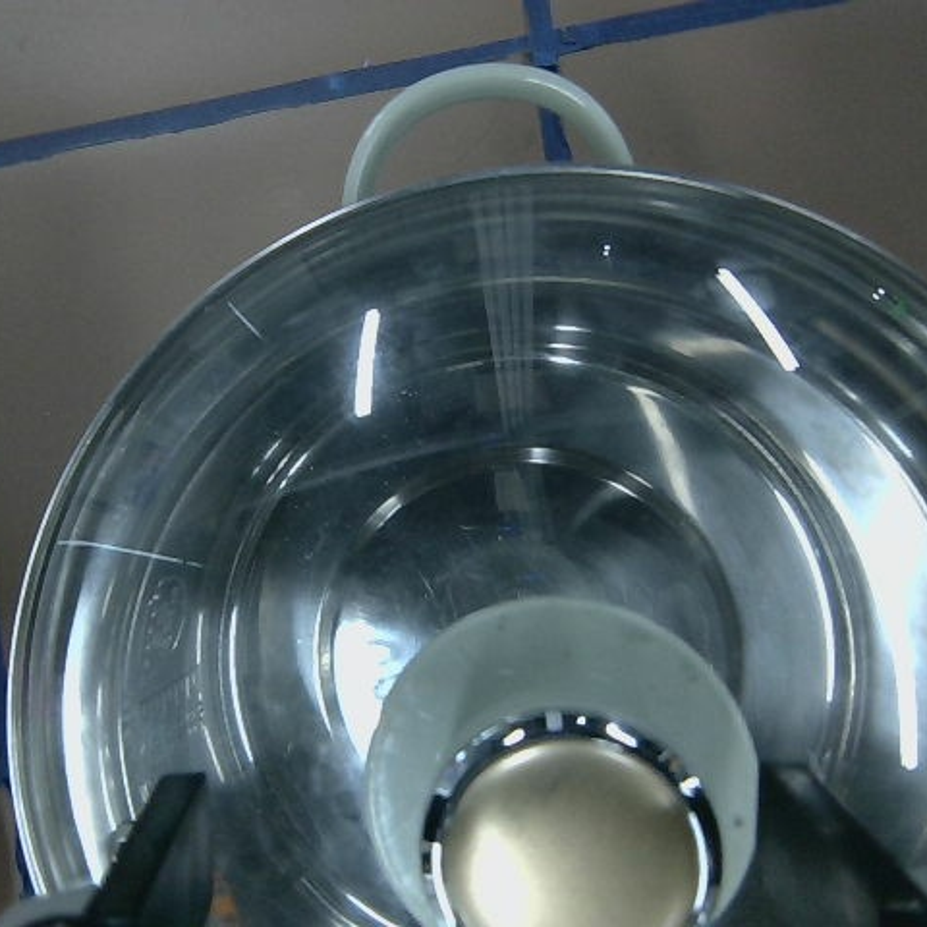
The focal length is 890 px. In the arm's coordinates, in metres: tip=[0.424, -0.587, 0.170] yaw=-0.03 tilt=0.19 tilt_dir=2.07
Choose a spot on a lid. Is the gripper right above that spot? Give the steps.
Lid: at (827, 522)
Spot straight below the gripper: (477, 792)
Error right in the picture ≈ 0.090 m
Error up in the picture ≈ 0.048 m
Picture right, in the arm's axes = (cos(yaw), sin(yaw)) = (cos(-0.03), sin(-0.03)) = (1.000, -0.030)
Picture up, in the arm's axes = (-sin(yaw), cos(yaw)) = (0.030, 1.000)
Move = error right · picture right + error up · picture up = 0.090 · (1.000, -0.030) + 0.048 · (0.030, 1.000) = (0.091, 0.045) m
New position = tip + move = (0.424, -0.587) + (0.091, 0.045) = (0.515, -0.542) m
Distance to move = √(0.091² + 0.045²) = 0.102 m
Lined up (within 0.02 m)? 0.102 ≥ 0.02, so no
